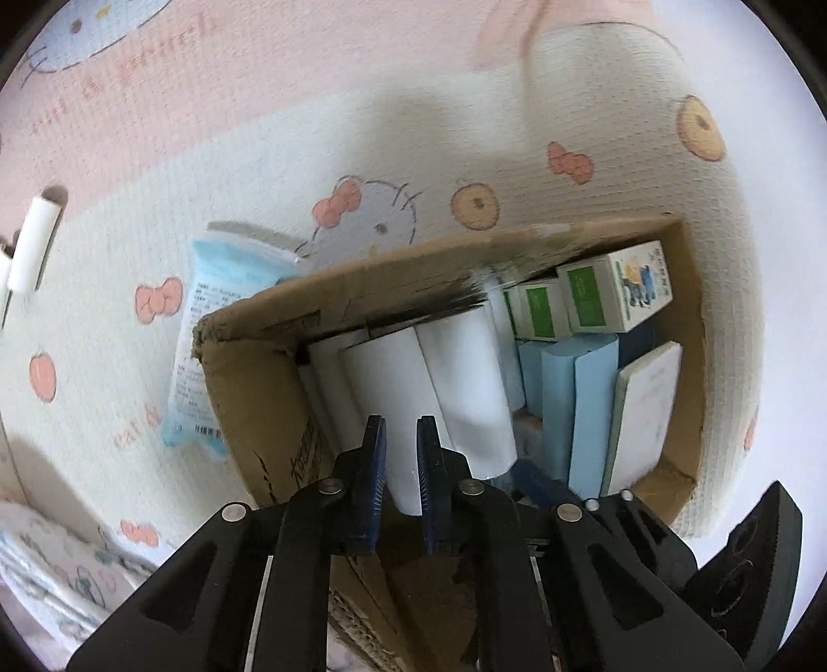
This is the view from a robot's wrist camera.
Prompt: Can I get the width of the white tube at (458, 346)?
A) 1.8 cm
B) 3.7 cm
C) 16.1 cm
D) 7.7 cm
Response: B) 3.7 cm

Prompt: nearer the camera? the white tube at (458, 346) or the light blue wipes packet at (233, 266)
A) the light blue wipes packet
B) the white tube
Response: B) the white tube

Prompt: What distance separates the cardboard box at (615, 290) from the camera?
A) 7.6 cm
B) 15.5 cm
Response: B) 15.5 cm

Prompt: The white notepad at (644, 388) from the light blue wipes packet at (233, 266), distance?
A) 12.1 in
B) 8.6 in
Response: A) 12.1 in

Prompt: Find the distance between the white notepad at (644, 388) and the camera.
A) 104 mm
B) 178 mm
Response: B) 178 mm

